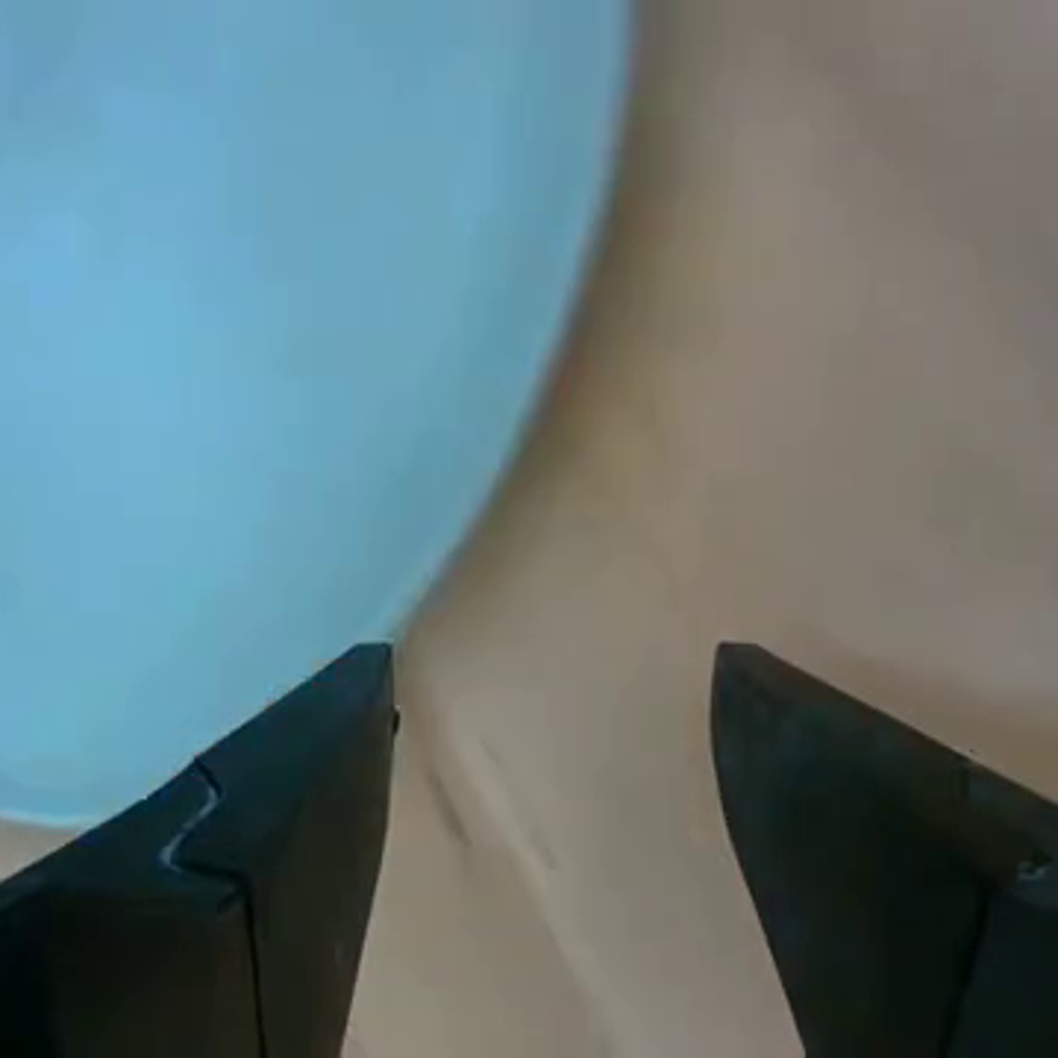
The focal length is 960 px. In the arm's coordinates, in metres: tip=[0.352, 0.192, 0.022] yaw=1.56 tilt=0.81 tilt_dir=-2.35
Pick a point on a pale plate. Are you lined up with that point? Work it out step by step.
Pale plate: pixel (227, 210)
Where the gripper would land, going straight down: (709, 683)
Gap right in the picture ~ -0.109 m
Gap up in the picture ~ 0.104 m
Picture right, in the arm's axes = (cos(yaw), sin(yaw)) = (cos(1.56), sin(1.56)) = (0.011, 1.000)
Picture up, in the arm's axes = (-sin(yaw), cos(yaw)) = (-1.000, 0.011)
Move = gap right * picture right + gap up * picture up = -0.109 * (0.011, 1.000) + 0.104 * (-1.000, 0.011) = (-0.105, -0.108) m
Target = tip + move = (0.352, 0.192) + (-0.105, -0.108) = (0.247, 0.084) m
Length of the move = sqrt((-0.105)**2 + (-0.108)**2) = 0.151 m
Lined up (within 0.02 m)? 0.151 >= 0.02, so no
